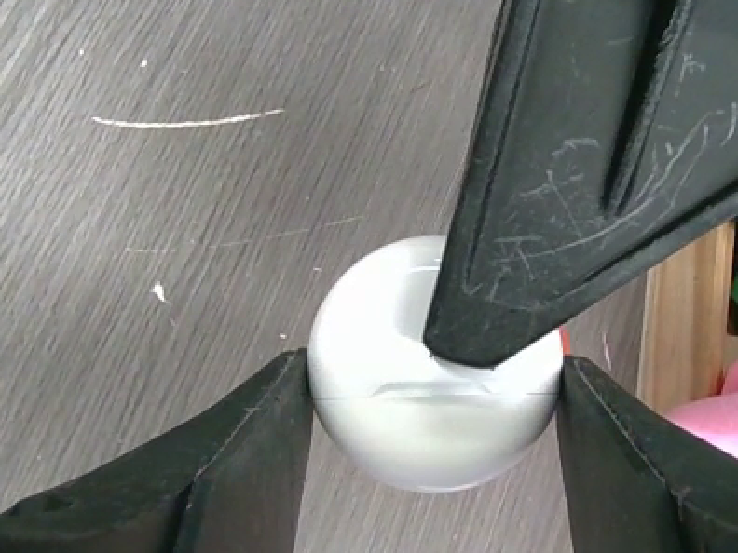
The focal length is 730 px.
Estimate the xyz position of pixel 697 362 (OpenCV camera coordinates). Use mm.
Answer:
(196, 51, 419)

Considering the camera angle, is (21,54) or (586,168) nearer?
(586,168)

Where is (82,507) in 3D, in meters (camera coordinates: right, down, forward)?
(-0.028, 0.023, 0.075)

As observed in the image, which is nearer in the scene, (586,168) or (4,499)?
(586,168)

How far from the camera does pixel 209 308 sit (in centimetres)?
31.9

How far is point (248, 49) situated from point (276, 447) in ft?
0.808

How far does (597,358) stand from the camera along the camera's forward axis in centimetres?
43.7

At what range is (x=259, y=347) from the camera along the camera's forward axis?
33.0 cm

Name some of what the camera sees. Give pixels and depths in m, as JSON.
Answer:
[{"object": "white round charging case", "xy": [418, 425], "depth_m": 0.130}]

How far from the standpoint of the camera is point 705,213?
0.354ft

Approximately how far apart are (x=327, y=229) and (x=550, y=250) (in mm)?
239

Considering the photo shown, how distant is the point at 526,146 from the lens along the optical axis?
11.1 cm

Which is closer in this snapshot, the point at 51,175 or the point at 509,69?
the point at 509,69

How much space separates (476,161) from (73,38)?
0.234m

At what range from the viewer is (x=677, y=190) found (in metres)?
0.110

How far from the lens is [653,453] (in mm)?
87

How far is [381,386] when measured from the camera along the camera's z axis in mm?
130
